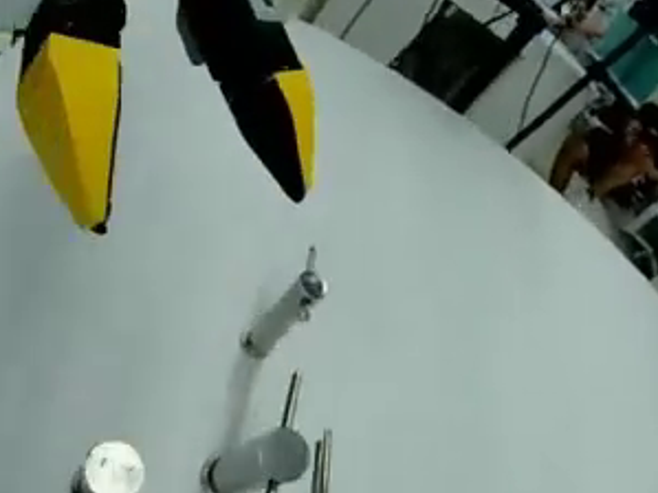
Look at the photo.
Measured from the camera, the spot at pixel (5, 381) is 16.1 centimeters away.
A string stretched from the spot at pixel (516, 108) to the spot at pixel (406, 40) would measure 55.0 centimeters.
The distance separating the spot at pixel (194, 80) and the spot at pixel (47, 205) is roughly 16.9 centimeters.
The depth of the spot at pixel (47, 205) is 22.0 centimeters.
The camera is separated from the spot at pixel (194, 80) by 34.2 centimeters.
In camera coordinates, the spot at pixel (516, 108) has a depth of 189.3 centimeters.
The spot at pixel (130, 276) appears at a camera distance of 22.3 centimeters.
The camera sees the spot at pixel (406, 40) at a depth of 183.0 centimeters.
